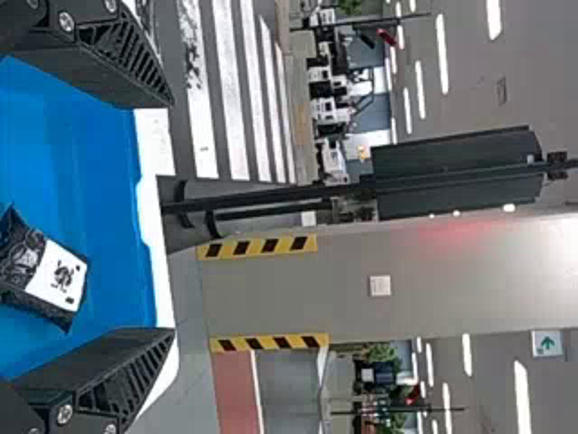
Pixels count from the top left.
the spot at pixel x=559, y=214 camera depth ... 2.22 m
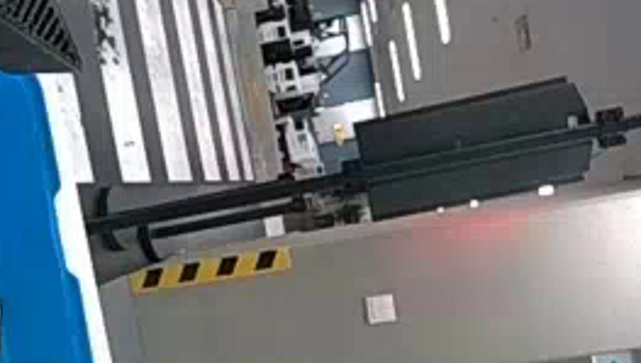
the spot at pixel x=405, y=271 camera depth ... 2.44 m
